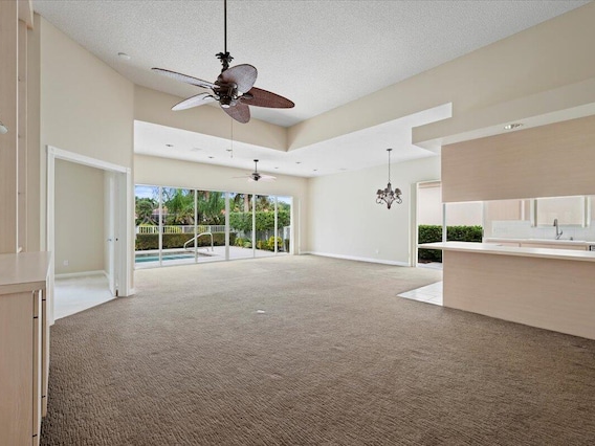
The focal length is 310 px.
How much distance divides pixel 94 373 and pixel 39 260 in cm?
113

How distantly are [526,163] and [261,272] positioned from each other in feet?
18.8

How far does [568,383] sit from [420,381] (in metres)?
1.16

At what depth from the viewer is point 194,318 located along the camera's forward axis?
4.06 metres

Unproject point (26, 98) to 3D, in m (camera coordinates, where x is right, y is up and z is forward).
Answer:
(-3.06, 1.40, 3.52)

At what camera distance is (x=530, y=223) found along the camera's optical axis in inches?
241

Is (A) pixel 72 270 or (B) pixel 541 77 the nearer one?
(B) pixel 541 77

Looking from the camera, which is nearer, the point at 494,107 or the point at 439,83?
the point at 494,107

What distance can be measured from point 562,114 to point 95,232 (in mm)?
9100

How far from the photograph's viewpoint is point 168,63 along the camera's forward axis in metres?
4.54

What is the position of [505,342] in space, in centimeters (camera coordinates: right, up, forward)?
(223, -129, 323)

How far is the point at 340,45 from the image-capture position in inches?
156

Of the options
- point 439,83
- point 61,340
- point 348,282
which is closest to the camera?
point 61,340

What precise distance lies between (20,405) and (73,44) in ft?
14.6

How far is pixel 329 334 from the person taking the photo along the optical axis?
3475mm

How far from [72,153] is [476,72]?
554 cm

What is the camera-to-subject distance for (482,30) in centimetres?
369

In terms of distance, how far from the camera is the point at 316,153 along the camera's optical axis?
7.70m

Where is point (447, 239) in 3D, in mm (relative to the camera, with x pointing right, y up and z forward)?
(4316, -467, 8667)

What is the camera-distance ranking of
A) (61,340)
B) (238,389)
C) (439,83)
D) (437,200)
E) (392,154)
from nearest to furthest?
(238,389) → (61,340) → (439,83) → (392,154) → (437,200)

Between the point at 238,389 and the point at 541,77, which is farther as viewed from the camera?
the point at 541,77

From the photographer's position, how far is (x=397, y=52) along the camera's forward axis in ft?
13.6

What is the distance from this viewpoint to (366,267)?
27.9 ft
